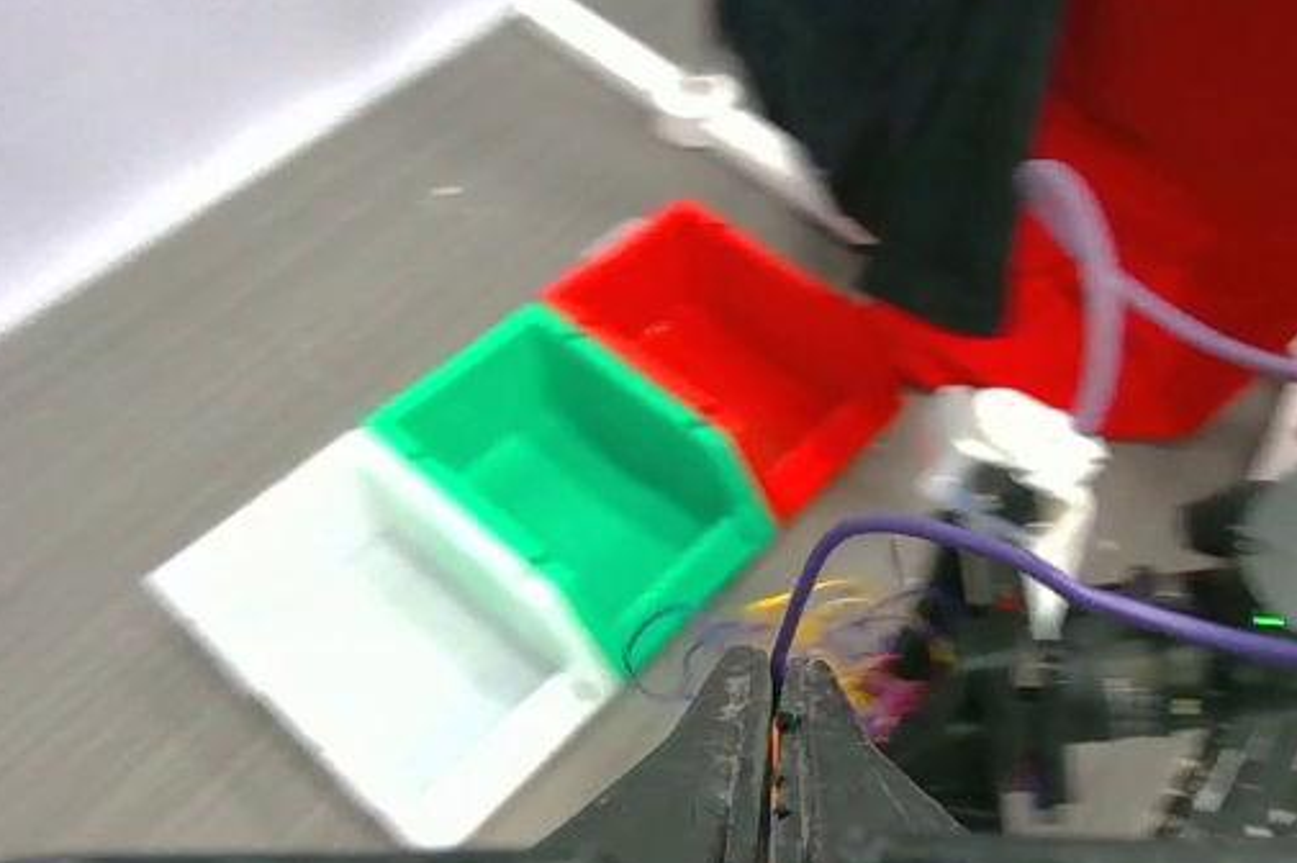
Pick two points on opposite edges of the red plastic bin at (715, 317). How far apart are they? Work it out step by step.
Real size ≈ 18.6 cm
Opposite edges: (627, 234), (860, 451)
Size in the image = sqrt((860 - 627)^2 + (451 - 234)^2) = 318 px
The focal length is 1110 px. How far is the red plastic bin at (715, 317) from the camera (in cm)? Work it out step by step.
Distance from the camera = focal length * real size / size in the image = 1110 * 18.6 / 318 = 64.9 cm
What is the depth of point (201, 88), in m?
0.714
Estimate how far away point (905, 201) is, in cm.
50.8
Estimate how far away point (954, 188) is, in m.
0.496
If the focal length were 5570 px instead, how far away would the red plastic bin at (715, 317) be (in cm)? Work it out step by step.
Distance from the camera = focal length * real size / size in the image = 5570 * 18.6 / 318 = 325.8 cm
